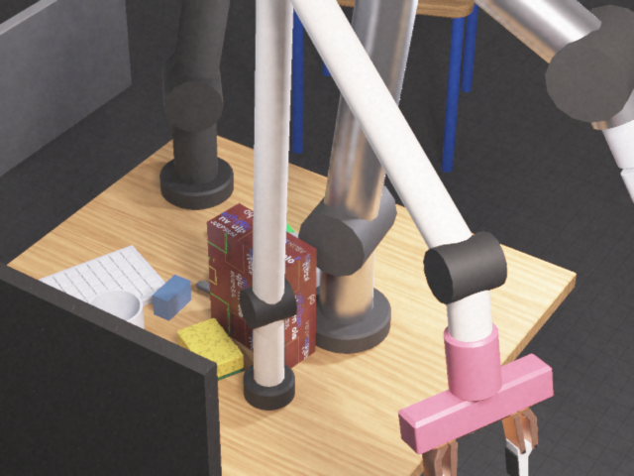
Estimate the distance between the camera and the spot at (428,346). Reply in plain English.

Looks like 2.19 meters.

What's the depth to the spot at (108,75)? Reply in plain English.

About 3.91 meters from the camera.

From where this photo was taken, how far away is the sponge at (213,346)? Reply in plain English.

2.13 meters.

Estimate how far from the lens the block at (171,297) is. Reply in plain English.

Approximately 2.21 meters.

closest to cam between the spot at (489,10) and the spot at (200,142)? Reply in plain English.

The spot at (489,10) is closer to the camera.

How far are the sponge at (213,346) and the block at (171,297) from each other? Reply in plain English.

roughly 0.12 meters

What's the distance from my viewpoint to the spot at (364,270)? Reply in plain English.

The camera is 2.12 meters from the spot at (364,270).

